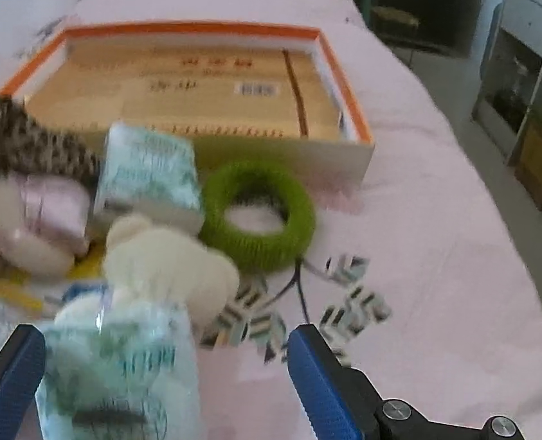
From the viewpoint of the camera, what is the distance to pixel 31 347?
0.092 m

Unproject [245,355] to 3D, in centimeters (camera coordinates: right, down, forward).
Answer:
(-1.0, 6.3, 17.7)

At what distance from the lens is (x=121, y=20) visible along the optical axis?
506 mm

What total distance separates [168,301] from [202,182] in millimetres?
115

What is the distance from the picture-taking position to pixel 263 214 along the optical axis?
0.799 feet

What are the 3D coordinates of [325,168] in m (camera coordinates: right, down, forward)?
(0.038, -0.034, 0.265)

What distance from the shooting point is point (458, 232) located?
25.5 cm

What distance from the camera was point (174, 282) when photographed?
15.8 centimetres

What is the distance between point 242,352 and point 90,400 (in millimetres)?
84

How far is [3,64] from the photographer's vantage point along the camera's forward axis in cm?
39.2

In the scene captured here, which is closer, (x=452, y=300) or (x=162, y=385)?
(x=162, y=385)

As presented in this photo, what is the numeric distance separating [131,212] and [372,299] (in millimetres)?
133

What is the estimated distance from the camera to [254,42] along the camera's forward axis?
41.5 cm

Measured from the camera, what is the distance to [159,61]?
0.382 meters

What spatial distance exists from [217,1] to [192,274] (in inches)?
22.56

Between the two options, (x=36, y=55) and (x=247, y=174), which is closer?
(x=247, y=174)

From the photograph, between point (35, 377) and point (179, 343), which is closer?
point (35, 377)
